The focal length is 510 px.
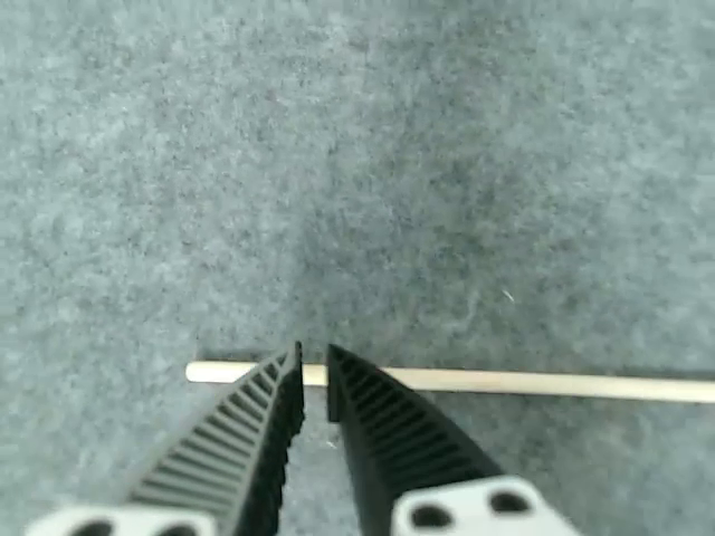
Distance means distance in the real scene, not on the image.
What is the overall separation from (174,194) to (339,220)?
2.10 inches

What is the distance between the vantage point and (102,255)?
6.49 inches

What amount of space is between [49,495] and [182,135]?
127mm

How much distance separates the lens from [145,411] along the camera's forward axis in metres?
0.168

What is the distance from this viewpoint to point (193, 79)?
6.38 inches

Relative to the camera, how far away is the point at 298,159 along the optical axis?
16.3 centimetres

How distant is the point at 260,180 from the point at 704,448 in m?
0.163

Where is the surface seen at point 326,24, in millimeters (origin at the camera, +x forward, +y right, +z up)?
(160, -6, 75)

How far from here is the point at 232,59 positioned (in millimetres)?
161

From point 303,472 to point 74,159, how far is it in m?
0.124

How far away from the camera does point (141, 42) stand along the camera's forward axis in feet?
0.531

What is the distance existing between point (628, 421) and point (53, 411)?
7.24 inches

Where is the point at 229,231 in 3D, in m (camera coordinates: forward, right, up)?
(0.164, -0.038, 0.010)

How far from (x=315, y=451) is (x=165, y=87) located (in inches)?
4.92

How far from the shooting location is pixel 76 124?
16.4 cm

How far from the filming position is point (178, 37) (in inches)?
6.36

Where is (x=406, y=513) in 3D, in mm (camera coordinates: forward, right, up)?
(71, 8, -35)

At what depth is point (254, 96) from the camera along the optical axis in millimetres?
162
